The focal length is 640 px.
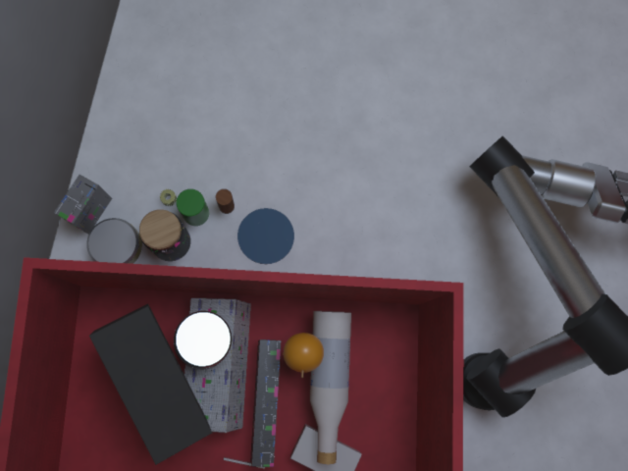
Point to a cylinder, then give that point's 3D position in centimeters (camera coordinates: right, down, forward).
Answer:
(192, 207), at (-19.5, -4.5, 102.3)

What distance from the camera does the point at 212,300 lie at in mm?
995

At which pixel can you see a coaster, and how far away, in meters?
[266, 235], 1.099 meters

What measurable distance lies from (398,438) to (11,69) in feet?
3.464

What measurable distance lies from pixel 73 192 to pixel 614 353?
81.4 centimetres

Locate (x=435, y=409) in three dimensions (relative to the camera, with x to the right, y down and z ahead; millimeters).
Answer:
(180, 258, 944)

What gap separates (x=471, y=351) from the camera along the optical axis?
1088 millimetres

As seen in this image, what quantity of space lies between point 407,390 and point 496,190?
36.0 centimetres

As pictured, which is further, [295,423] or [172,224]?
[295,423]

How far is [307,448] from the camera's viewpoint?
1002mm

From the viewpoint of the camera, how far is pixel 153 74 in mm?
1146

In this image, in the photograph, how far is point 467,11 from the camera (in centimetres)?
121.0

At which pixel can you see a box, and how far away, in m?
(265, 403), 1.002 m

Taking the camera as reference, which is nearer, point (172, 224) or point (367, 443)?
point (172, 224)

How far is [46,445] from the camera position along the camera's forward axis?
946 millimetres

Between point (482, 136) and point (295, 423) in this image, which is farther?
point (482, 136)

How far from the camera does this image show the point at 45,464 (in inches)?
37.29

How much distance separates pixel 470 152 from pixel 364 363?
0.426m

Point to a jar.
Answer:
[165,235]

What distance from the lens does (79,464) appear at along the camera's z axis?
1012 mm

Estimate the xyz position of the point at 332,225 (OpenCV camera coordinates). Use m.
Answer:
(0.032, -0.018, 1.114)
